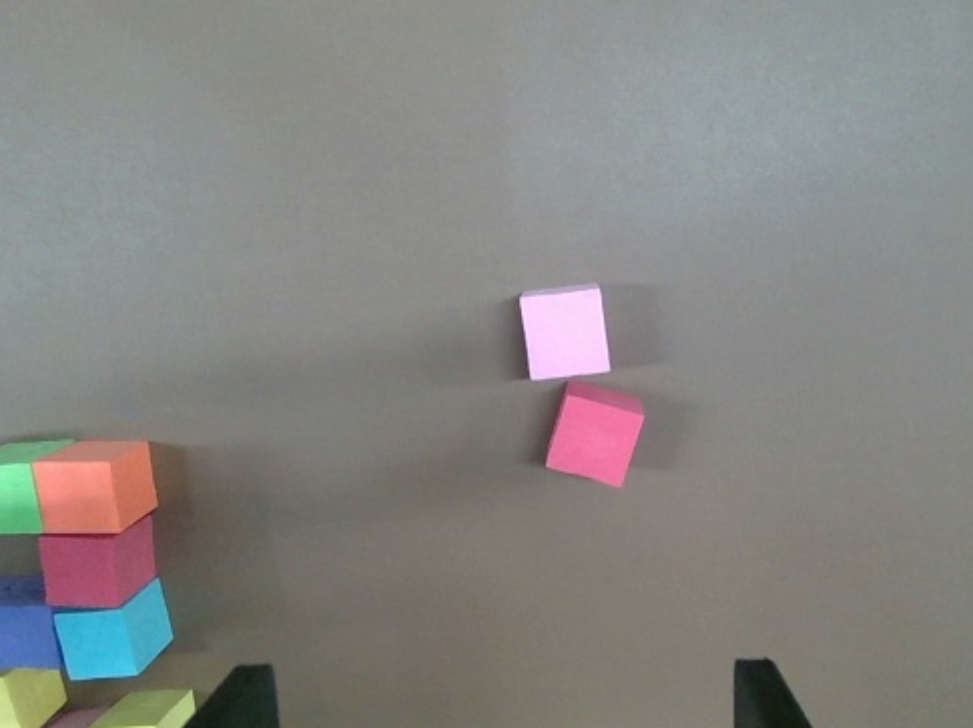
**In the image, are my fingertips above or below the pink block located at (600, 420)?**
The fingertips appear below the pink block located at (600, 420) in the image.

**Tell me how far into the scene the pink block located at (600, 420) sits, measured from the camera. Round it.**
The pink block located at (600, 420) sits about 0.58 meters away.

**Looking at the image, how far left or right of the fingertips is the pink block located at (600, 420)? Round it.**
Probably 0.05 meters right.

